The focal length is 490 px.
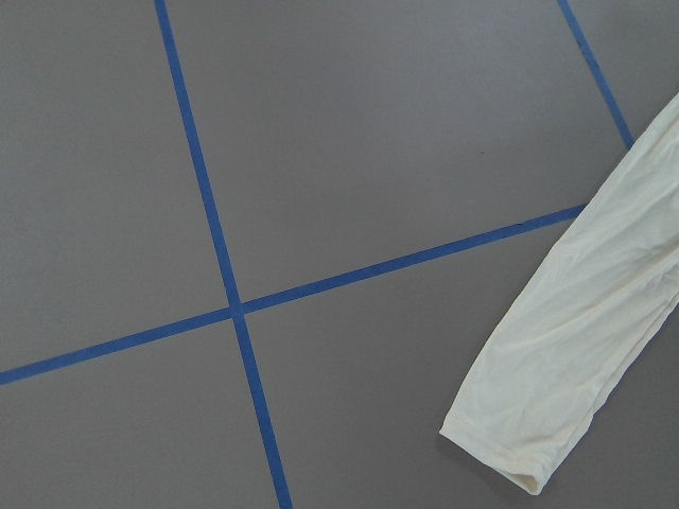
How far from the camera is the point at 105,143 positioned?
0.45 m

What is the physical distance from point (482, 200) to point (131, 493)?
38.4 centimetres

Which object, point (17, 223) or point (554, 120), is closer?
point (17, 223)

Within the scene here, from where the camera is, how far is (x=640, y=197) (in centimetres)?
45.7

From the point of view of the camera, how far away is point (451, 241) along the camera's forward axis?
17.51 inches

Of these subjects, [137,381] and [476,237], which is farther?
[476,237]

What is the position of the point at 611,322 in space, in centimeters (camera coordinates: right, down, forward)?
(23.6, 5.7, 42.9)

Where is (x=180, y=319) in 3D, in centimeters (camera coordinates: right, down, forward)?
(-13.5, 5.3, 41.8)

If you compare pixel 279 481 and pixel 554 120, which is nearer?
pixel 279 481

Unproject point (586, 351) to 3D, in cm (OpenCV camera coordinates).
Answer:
(21.1, 8.1, 42.2)

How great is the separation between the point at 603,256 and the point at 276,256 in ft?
0.96

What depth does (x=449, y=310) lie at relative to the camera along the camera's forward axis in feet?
1.41

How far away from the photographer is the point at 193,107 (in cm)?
46.6

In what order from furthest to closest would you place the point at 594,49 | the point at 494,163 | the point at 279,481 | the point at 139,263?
1. the point at 594,49
2. the point at 494,163
3. the point at 139,263
4. the point at 279,481

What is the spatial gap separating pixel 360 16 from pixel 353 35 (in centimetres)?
2.4

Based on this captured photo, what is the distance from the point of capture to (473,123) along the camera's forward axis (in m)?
0.47

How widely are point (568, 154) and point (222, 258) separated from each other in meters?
0.34

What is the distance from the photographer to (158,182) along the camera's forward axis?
0.45 m

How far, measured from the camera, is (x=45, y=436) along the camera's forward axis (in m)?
0.39

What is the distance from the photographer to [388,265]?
0.44 meters

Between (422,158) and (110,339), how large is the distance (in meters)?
0.32

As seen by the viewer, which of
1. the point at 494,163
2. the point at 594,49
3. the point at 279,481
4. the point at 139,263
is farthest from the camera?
the point at 594,49

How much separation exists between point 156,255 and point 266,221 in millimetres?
100
